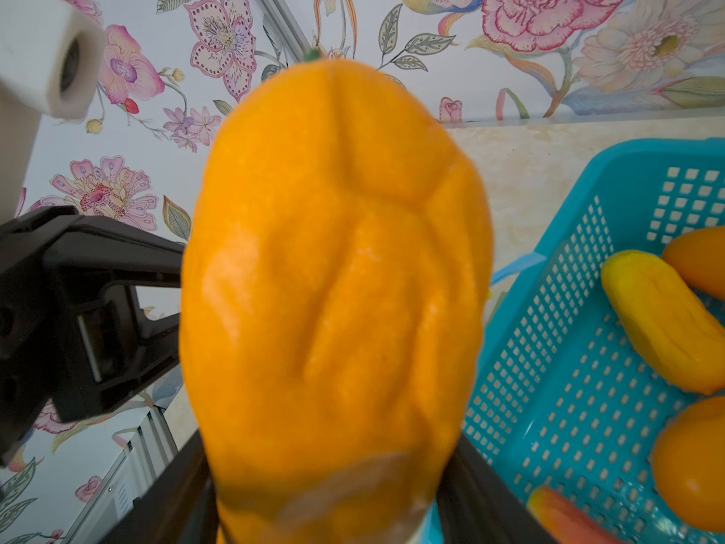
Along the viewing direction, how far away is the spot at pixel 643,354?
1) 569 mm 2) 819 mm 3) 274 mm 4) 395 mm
3)

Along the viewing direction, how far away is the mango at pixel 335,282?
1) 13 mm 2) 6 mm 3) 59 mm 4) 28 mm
3)

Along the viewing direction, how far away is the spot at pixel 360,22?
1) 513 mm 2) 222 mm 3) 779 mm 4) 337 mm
1)

